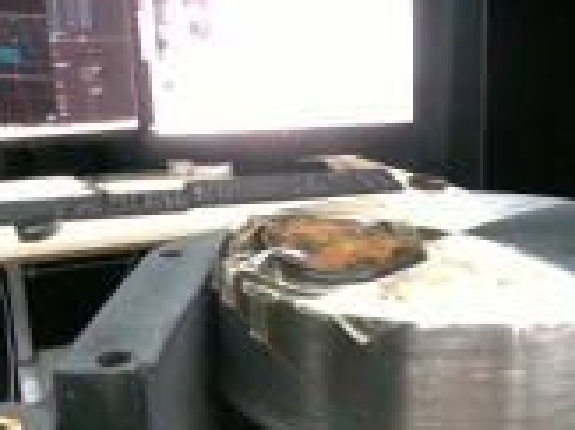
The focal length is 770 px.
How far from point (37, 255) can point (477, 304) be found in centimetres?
129.0

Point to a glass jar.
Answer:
(460, 350)

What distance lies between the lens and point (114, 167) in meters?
2.268

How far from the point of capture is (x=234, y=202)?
1513 mm

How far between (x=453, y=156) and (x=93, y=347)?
2.522 meters

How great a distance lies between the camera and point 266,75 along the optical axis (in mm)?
2186

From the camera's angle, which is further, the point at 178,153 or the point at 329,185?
the point at 178,153

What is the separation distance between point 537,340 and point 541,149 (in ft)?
4.304

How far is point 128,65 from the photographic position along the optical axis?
219.3 centimetres

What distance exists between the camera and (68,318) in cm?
187.8

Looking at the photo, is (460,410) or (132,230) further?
(132,230)

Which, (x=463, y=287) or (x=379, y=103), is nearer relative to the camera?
(x=463, y=287)

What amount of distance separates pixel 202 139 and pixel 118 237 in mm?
926

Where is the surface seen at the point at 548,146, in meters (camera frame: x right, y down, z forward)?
(0.454, -0.119, 1.292)

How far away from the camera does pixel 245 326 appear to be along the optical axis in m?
0.080

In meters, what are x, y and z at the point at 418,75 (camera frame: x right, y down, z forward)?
(0.423, -0.445, 2.441)

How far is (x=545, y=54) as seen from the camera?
125.8 cm

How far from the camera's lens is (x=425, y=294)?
73 mm
